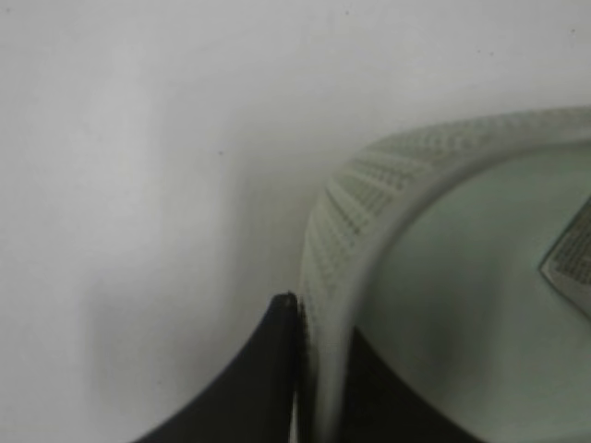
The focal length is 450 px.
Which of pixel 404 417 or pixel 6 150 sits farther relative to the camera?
pixel 6 150

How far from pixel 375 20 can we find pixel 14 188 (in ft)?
0.473

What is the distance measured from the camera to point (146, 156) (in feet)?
0.542

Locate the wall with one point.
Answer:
(326, 276)

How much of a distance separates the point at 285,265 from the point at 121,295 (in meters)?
0.062

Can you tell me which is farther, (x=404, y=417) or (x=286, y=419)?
(x=286, y=419)

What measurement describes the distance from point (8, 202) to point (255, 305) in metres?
0.095

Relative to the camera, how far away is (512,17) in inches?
7.21

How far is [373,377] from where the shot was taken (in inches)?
3.12

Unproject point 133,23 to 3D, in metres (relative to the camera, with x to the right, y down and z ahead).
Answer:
(-0.056, -0.064, 0.159)

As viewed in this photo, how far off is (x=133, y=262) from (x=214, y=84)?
0.072 metres

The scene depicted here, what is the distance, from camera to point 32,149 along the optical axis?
0.158m

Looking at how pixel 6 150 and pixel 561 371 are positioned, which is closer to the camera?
pixel 6 150

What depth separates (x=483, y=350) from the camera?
0.180 m

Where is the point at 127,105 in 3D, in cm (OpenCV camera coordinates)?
(-5.9, -3.6, 16.2)

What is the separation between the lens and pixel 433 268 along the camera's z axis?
17.5 cm

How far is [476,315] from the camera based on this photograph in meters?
0.179

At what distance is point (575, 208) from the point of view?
6.94 inches
